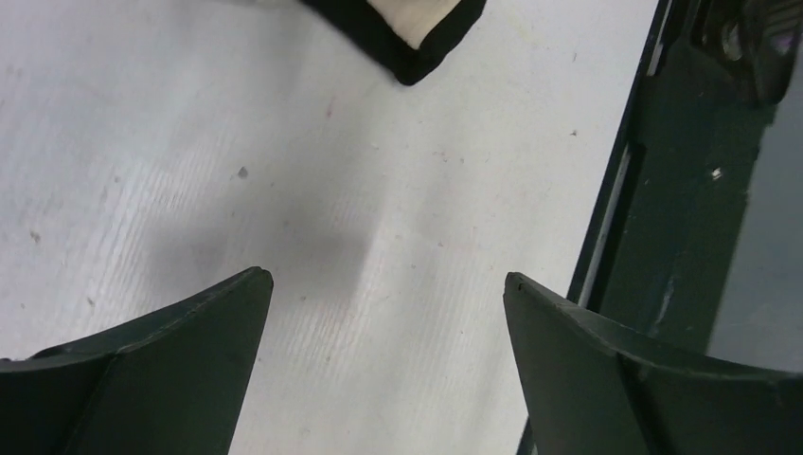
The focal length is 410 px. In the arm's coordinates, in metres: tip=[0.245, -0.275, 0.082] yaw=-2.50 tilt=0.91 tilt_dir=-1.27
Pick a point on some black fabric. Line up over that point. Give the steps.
Black fabric: at (366, 37)
Where the gripper would land: (336, 258)
Gap right in the picture ≈ 0.016 m
Gap up in the picture ≈ 0.115 m
Picture right, in the arm's axes = (cos(yaw), sin(yaw)) = (cos(-2.50), sin(-2.50)) = (-0.801, -0.598)
Picture up, in the arm's axes = (-sin(yaw), cos(yaw)) = (0.598, -0.801)
Move = gap right × picture right + gap up × picture up = 0.016 × (-0.801, -0.598) + 0.115 × (0.598, -0.801) = (0.056, -0.102) m
New position = tip + move = (0.245, -0.275) + (0.056, -0.102) = (0.301, -0.377) m
Length of the move = √(0.056² + (-0.102)²) = 0.116 m
Lined up to begin with (within 0.02 m)? 0.116 ≥ 0.02, so no
